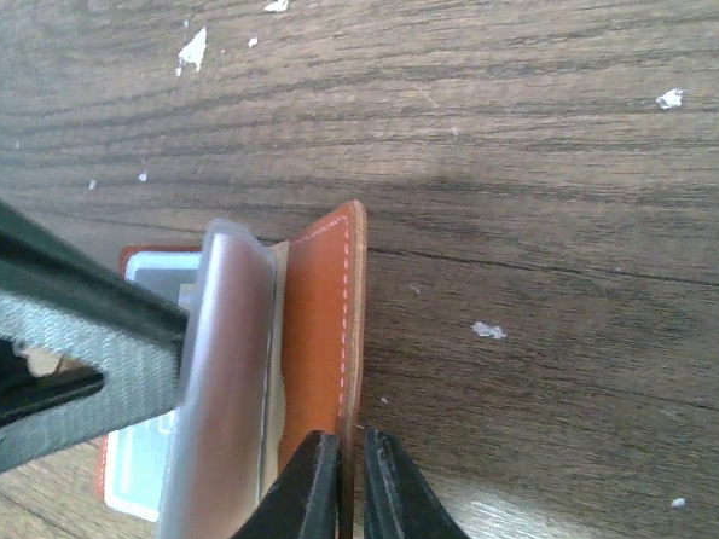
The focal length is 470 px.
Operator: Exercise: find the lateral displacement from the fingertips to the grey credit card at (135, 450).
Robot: 0.080 m to the left
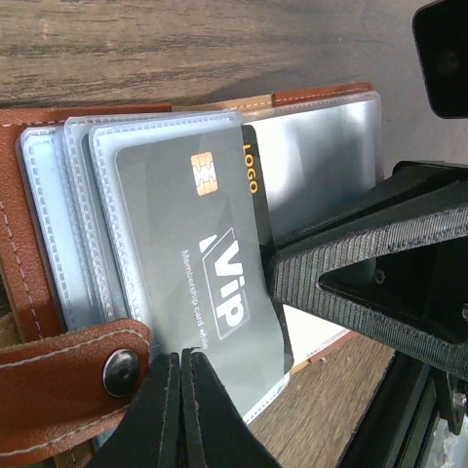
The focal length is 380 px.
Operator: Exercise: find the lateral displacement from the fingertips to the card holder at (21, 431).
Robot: 0.029 m to the left
